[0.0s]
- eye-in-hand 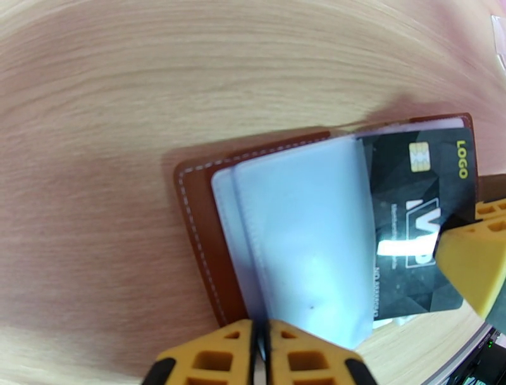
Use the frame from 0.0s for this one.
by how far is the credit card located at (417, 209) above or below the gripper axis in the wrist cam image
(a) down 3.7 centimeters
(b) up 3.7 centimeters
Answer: (b)
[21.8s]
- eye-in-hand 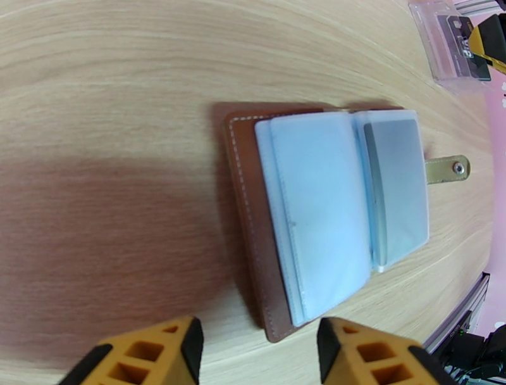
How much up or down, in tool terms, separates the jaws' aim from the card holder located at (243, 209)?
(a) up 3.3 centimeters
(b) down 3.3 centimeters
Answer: (a)
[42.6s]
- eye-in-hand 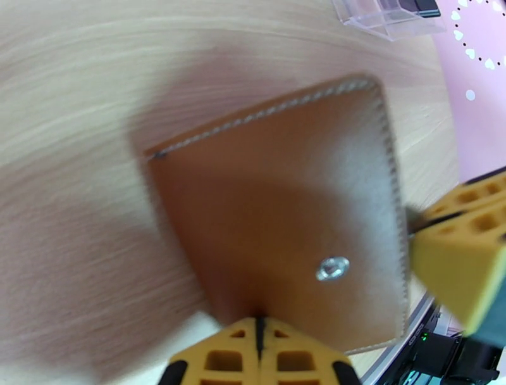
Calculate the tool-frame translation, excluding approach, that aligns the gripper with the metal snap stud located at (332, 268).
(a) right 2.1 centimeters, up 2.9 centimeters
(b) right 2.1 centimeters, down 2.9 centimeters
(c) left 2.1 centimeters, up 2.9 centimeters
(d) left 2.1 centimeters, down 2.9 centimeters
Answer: (a)
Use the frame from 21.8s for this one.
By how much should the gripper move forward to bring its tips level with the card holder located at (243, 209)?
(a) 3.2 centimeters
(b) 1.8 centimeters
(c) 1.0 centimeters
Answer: (a)
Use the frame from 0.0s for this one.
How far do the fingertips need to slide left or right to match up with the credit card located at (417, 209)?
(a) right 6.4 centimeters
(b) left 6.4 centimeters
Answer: (a)
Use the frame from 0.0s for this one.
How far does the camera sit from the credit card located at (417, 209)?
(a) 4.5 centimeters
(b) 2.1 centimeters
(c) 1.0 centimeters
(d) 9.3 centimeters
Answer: (d)
